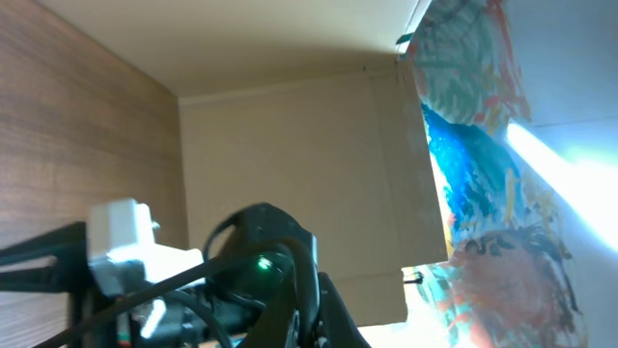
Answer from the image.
How far is the point at (560, 257) from where the picture was taken?
1) 2.16 m
2) 1.22 m

1

How far is the point at (452, 138) from where the picture was taken?
1) 1.44 m
2) 2.32 m
3) 0.90 m

2

How far is the point at (88, 83) from where the picture was taken?
1) 0.46 m
2) 0.65 m
3) 0.32 m
4) 0.23 m

2

How far is the point at (587, 287) from where the picture was taken?
1) 2.12 m
2) 1.34 m
3) 0.84 m

1

